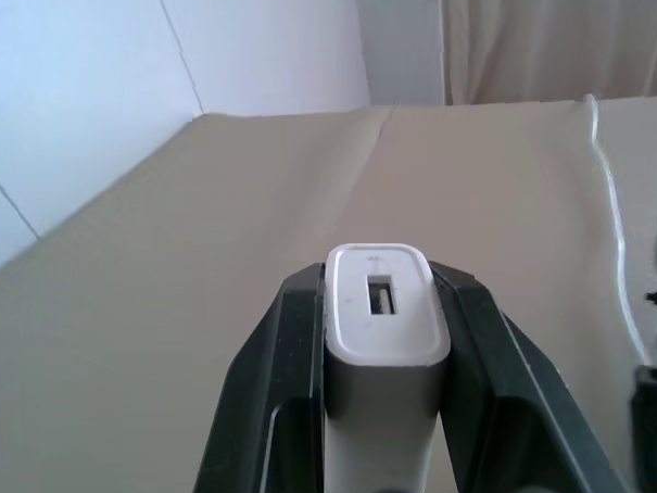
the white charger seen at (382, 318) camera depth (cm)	7.6
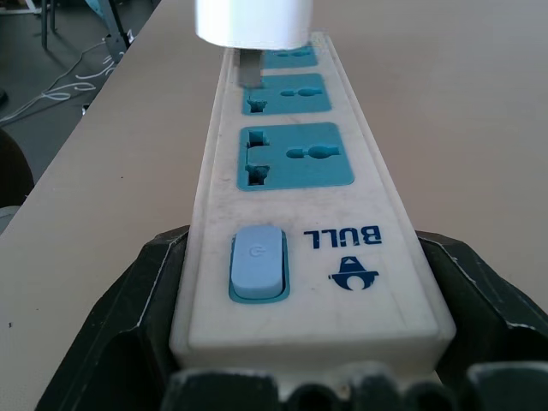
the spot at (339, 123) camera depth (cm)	11.6
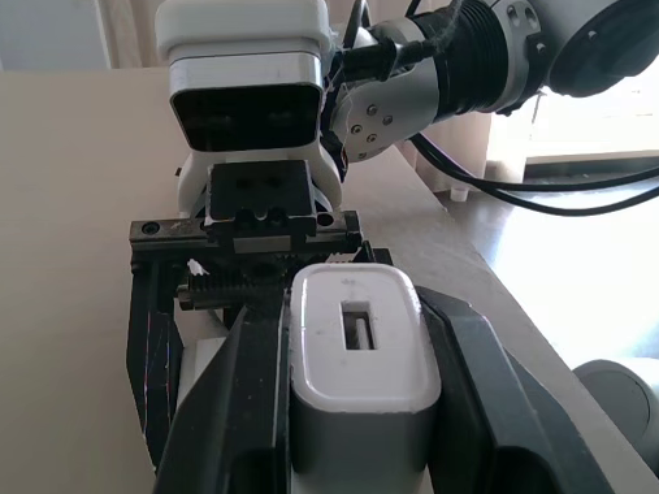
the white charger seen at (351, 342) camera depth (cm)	8.6
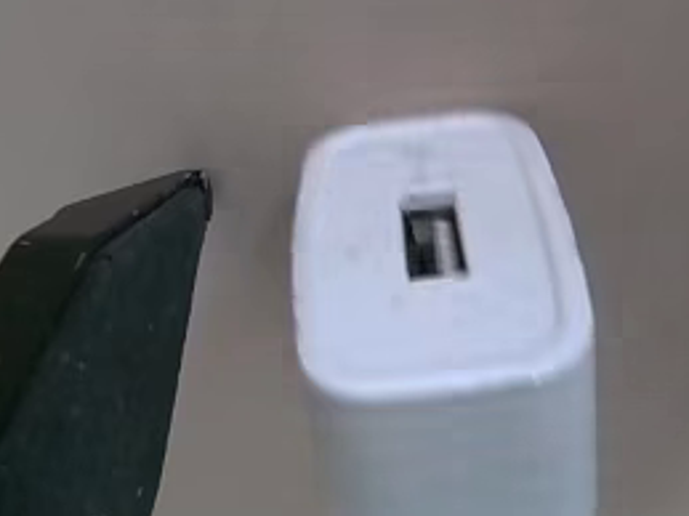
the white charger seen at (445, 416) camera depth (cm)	8.6
